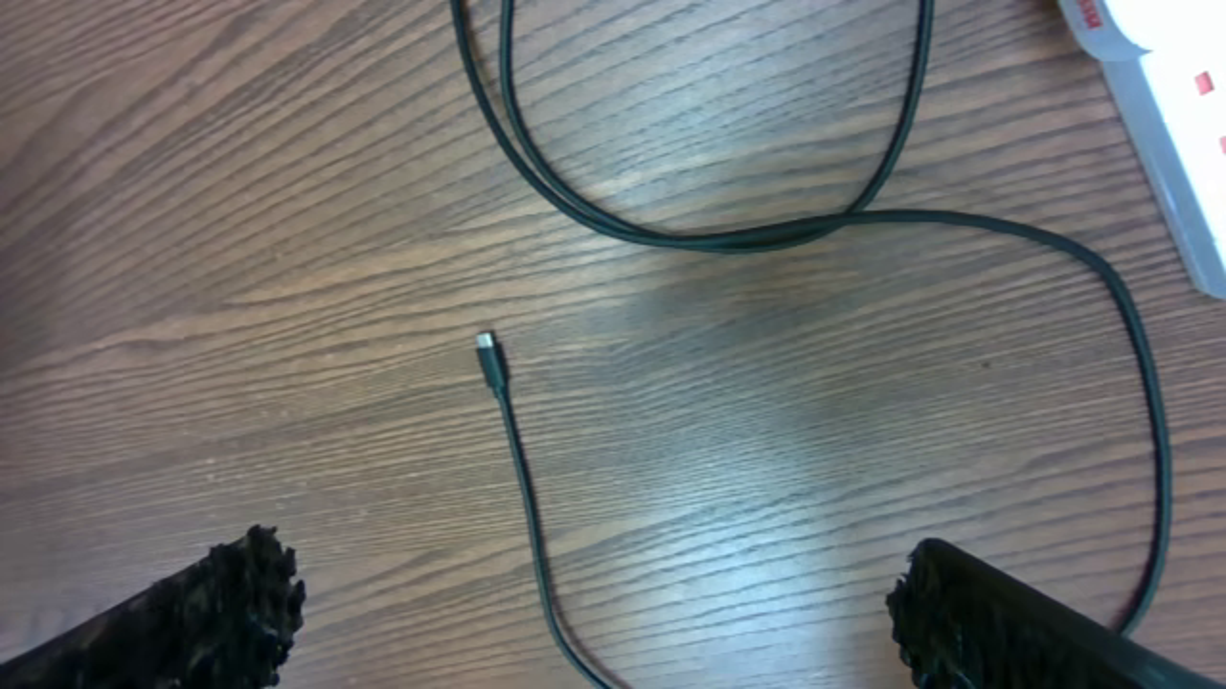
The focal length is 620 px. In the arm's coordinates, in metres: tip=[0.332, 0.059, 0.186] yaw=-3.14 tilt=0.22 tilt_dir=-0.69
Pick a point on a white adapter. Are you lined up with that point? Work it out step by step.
White adapter: pixel (1156, 41)
Spot straight below the gripper: (683, 298)
Gap right in the picture ≈ 0.138 m
Gap up in the picture ≈ 0.094 m
Picture right, in the arm's axes = (cos(yaw), sin(yaw)) = (cos(-3.14), sin(-3.14)) = (-1.000, -0.002)
Picture up, in the arm's axes = (-sin(yaw), cos(yaw)) = (0.002, -1.000)
Move = gap right × picture right + gap up × picture up = 0.138 × (-1.000, -0.002) + 0.094 × (0.002, -1.000) = (-0.138, -0.094) m
Target = tip + move = (0.332, 0.059) + (-0.138, -0.094) = (0.194, -0.035) m
Length of the move = √((-0.138)² + (-0.094)²) = 0.167 m
Lined up (within 0.02 m)? 0.167 ≥ 0.02, so no
